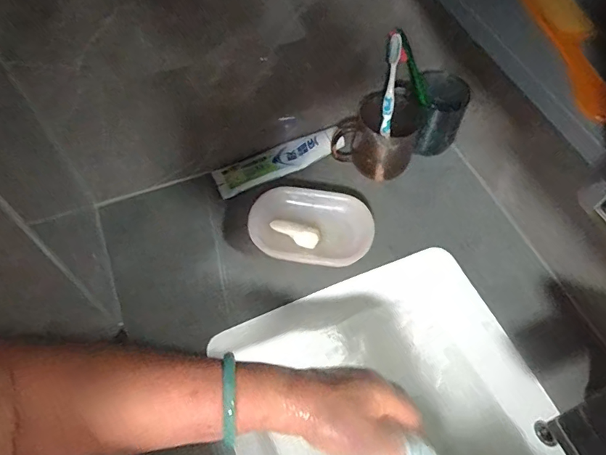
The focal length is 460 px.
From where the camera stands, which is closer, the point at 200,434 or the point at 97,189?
the point at 200,434

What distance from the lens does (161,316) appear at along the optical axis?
56.0cm

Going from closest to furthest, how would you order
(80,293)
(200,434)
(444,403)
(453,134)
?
1. (200,434)
2. (80,293)
3. (444,403)
4. (453,134)

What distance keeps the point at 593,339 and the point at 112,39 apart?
25.34 inches

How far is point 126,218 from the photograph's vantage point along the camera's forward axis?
635 mm

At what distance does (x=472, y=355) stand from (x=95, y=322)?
0.47 meters

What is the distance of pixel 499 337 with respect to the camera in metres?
0.56

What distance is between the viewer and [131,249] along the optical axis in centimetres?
60.6

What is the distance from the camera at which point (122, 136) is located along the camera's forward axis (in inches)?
23.19

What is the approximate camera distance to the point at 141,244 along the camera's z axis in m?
0.61

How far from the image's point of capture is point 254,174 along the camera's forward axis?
26.29 inches

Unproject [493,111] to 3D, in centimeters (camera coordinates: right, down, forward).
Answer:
(25.9, -15.8, 62.2)

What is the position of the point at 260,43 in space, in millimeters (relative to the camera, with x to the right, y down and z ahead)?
(-53, -228, 573)

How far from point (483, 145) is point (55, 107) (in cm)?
53.9

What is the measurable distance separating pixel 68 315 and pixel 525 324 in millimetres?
516

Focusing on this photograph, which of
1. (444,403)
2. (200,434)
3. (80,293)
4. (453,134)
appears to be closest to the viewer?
(200,434)

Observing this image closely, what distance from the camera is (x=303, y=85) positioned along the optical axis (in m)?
0.64

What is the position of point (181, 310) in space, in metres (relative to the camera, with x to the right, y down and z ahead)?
(-0.148, 0.102, 0.566)

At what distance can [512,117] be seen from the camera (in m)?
0.61

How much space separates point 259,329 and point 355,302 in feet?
0.45

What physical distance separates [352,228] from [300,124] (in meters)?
0.19

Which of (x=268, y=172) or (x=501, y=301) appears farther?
(x=268, y=172)

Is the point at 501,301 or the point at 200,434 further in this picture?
the point at 501,301
